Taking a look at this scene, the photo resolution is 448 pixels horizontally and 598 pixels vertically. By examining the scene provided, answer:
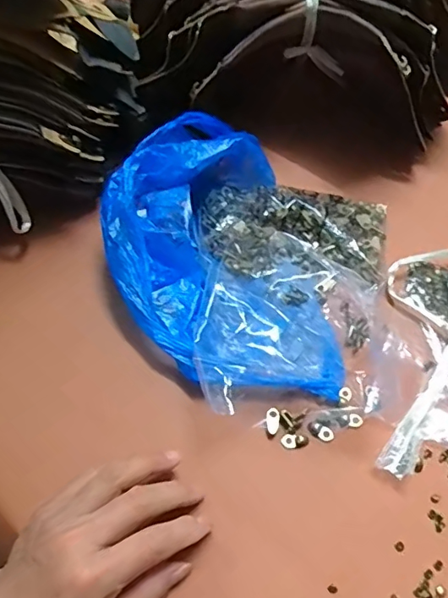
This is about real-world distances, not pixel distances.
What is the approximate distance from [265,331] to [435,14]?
30.5cm

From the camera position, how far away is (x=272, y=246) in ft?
1.425

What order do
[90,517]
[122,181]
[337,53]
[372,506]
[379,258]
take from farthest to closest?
[337,53] → [379,258] → [122,181] → [372,506] → [90,517]

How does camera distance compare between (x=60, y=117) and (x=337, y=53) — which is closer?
(x=60, y=117)

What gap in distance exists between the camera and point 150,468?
1.006 ft

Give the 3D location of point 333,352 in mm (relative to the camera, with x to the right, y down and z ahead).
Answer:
(84, 41, 383)

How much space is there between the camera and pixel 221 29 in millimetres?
411

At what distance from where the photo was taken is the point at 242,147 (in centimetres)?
43.7

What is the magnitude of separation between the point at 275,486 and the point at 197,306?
140 millimetres

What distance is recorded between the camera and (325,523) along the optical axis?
32.1cm

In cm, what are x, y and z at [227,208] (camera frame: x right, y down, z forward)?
(0.3, -8.1, 45.0)

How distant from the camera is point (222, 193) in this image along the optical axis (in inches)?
18.25

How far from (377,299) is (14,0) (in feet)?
1.161

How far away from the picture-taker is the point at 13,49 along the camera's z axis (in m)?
0.377

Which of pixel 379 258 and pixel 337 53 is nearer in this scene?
pixel 379 258

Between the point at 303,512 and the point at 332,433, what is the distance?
0.056 meters

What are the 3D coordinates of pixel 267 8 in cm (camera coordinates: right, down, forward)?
(3.6, -24.4, 41.7)

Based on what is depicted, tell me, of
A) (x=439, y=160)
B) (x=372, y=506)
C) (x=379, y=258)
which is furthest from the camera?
(x=439, y=160)

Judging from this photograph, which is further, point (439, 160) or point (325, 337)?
point (439, 160)

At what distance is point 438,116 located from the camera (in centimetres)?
47.7

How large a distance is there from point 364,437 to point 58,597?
210 millimetres

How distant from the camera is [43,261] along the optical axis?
0.435m
